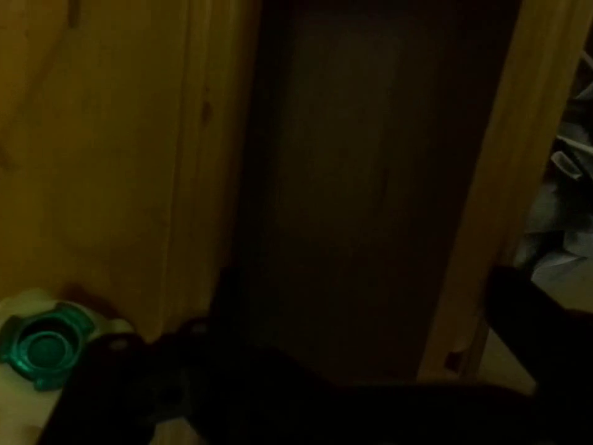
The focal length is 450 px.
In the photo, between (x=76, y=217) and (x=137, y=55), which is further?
(x=76, y=217)

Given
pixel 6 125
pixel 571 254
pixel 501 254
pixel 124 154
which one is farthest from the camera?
pixel 571 254

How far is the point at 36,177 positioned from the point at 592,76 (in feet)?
2.308

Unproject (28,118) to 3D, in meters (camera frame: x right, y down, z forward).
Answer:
(-0.118, -0.046, 0.196)

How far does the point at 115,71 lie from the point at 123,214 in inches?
2.14

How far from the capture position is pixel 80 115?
18.0cm

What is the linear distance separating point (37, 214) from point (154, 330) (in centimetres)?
8.0

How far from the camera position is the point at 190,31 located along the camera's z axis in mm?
148

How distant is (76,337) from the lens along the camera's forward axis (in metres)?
0.155

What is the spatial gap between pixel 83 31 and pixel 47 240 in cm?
9.4

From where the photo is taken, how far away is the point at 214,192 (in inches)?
6.43

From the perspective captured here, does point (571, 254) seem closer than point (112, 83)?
No

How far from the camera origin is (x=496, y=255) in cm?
14.9

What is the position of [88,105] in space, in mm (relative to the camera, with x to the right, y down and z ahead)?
(-83, -46, 177)

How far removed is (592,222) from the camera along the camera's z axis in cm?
64.9

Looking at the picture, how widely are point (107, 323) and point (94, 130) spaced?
7.6cm

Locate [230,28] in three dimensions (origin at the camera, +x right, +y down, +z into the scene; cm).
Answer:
(-2.2, -6.3, 14.6)

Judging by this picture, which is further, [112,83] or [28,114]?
[28,114]

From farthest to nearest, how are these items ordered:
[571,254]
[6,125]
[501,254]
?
[571,254] > [6,125] > [501,254]

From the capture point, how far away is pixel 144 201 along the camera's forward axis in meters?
0.172

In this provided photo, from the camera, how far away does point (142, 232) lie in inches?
6.88

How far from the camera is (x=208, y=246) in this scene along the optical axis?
170 millimetres

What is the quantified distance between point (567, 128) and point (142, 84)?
0.649 metres
